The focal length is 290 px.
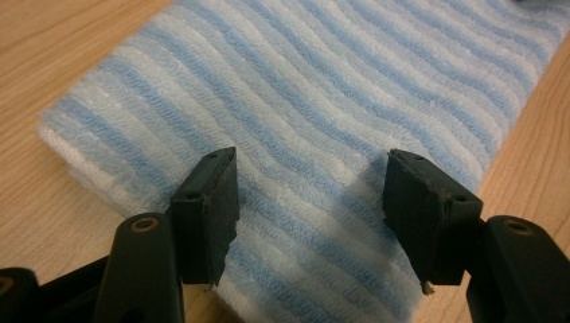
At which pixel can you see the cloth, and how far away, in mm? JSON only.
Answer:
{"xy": [309, 113], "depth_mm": 106}

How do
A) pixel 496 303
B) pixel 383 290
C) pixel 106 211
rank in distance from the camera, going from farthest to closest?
pixel 106 211, pixel 383 290, pixel 496 303

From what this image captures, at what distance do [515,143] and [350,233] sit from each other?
0.105 metres

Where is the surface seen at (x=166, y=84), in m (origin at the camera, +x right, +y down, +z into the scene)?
(-0.041, -0.027, 0.101)

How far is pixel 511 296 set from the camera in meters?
0.052

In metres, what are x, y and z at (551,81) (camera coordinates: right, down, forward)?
(0.139, -0.042, 0.151)

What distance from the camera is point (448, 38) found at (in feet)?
0.430

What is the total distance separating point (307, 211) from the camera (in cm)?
9.2

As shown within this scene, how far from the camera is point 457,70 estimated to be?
12.2 centimetres

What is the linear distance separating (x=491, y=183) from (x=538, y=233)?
0.248 ft

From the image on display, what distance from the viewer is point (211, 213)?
0.069 meters

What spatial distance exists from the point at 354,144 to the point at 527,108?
10.8 centimetres

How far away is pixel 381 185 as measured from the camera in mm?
96

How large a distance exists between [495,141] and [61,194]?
0.529 feet

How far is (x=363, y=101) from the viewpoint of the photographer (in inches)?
4.35

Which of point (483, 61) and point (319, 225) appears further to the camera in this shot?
point (483, 61)

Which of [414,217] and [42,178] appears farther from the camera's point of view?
[42,178]

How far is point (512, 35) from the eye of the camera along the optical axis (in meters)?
0.135
